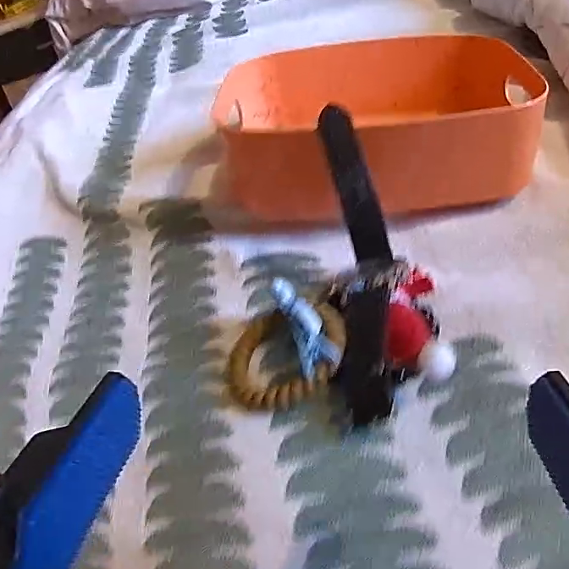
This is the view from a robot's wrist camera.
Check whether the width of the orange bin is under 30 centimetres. Yes.
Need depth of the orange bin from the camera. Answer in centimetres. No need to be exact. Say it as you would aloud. Thirty-nine centimetres.
